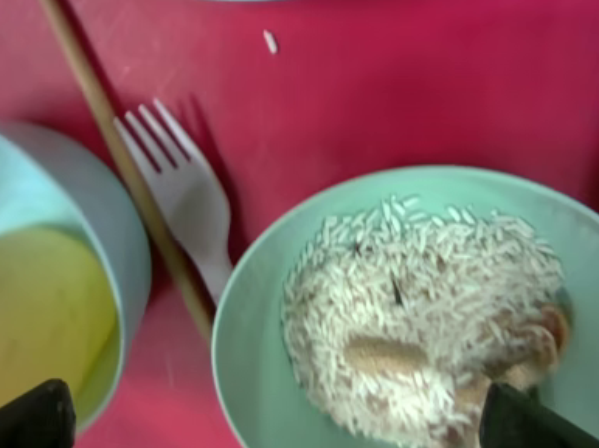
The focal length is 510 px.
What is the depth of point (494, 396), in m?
0.090
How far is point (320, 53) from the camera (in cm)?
15.7
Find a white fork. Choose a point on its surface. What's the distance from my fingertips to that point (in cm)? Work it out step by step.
Where the fingertips would meet: at (275, 405), depth: about 9.5 cm
White fork: at (191, 210), depth: about 17.8 cm
Ahead = object depth - fingertip depth = 17.8 - 9.5 = 8.3 cm
Right of the fingertips: about -3.0 cm
Down from the fingertips: about -3.9 cm
Straight-line distance = sqrt(ahead^2 + right^2 + down^2) = sqrt(8.3^2 + (-3.0)^2 + (-3.9)^2) = 9.6 cm
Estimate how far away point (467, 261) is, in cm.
16.2
